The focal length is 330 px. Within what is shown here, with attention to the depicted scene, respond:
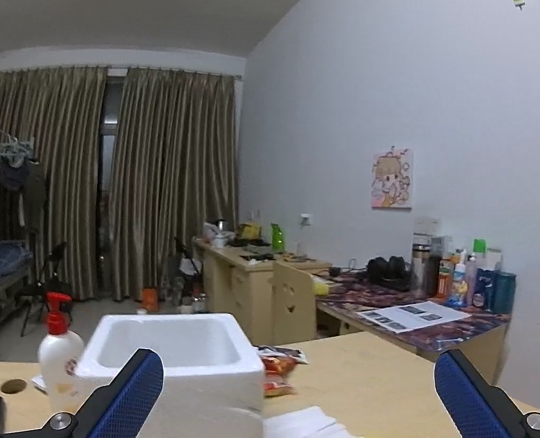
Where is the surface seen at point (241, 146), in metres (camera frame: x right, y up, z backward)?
(-0.345, 0.879, -3.877)

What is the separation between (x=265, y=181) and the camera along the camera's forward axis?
3137mm

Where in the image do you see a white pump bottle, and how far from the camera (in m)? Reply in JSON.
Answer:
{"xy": [58, 361], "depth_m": 0.315}

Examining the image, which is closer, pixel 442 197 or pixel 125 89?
pixel 442 197

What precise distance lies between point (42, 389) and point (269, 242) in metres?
2.64

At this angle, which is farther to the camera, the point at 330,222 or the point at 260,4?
the point at 260,4

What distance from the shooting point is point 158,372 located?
9.8cm

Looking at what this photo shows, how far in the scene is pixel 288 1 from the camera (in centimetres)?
270.2

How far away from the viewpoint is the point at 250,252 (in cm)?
243.3

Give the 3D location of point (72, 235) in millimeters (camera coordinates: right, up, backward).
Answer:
(-2218, -127, -3171)

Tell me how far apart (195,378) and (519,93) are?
4.421 feet

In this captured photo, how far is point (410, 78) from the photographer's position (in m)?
1.44

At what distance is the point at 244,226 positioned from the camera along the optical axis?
10.442 feet

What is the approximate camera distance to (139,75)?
342.9 cm

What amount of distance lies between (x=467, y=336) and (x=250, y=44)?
388.3 centimetres

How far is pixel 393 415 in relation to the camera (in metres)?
0.41

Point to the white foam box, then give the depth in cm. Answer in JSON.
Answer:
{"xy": [184, 422], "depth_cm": 24.6}

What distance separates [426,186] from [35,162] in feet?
11.90

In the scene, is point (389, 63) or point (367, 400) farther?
point (389, 63)
